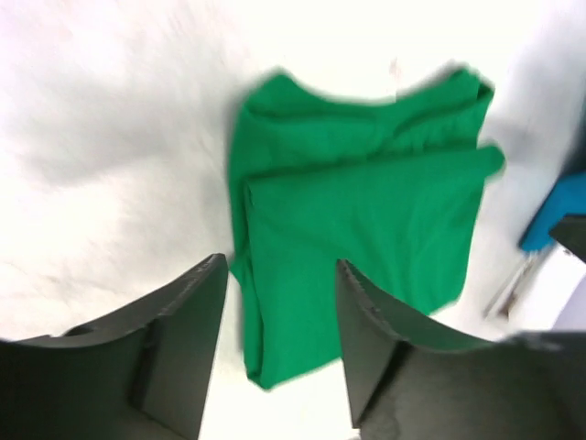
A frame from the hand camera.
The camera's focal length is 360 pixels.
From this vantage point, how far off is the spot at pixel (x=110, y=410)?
~0.062 meters
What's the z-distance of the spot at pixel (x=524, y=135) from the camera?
~0.382 meters
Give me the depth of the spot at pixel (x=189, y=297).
~0.101 meters
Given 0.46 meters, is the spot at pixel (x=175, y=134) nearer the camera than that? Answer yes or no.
yes
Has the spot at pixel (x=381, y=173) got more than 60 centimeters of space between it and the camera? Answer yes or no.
no
